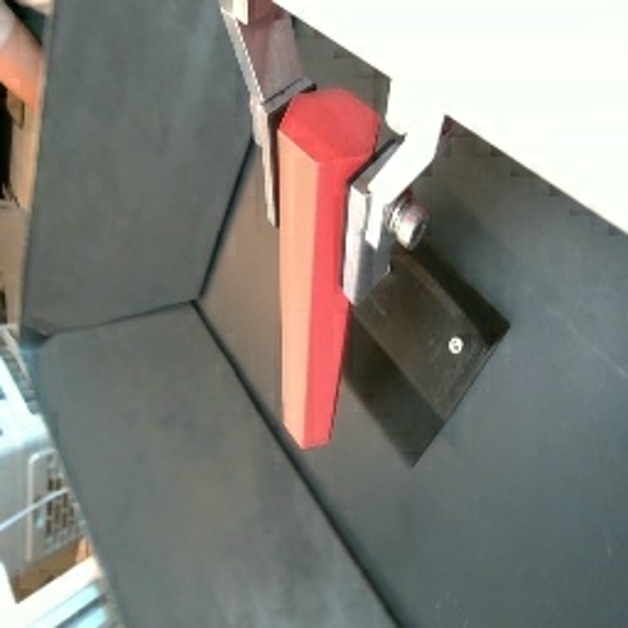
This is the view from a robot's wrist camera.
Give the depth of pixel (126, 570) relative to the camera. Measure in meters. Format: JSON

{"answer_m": 0.39}

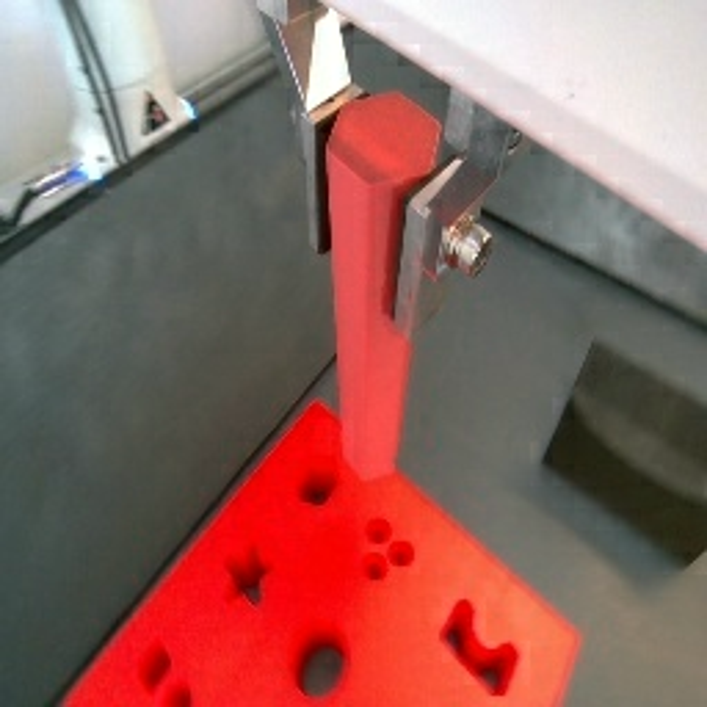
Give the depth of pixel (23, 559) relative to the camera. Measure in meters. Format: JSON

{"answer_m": 0.30}

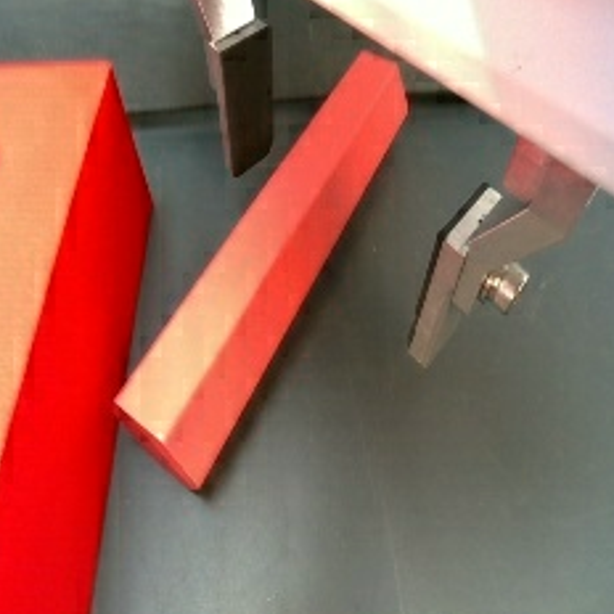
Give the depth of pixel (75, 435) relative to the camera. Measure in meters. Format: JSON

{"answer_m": 0.11}

